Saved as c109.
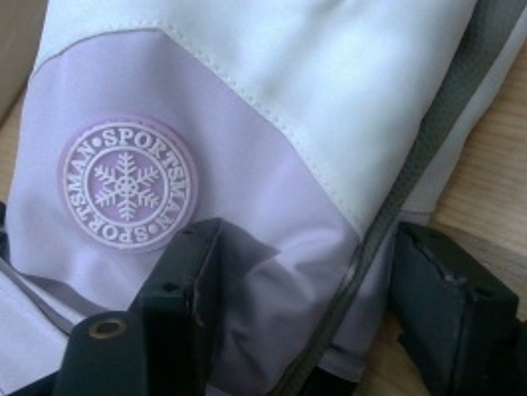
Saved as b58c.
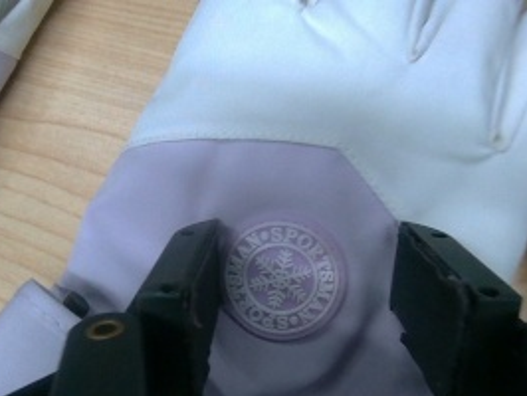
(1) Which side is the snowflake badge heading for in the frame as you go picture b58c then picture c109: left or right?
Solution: left
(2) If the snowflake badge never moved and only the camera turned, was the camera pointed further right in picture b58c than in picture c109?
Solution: no
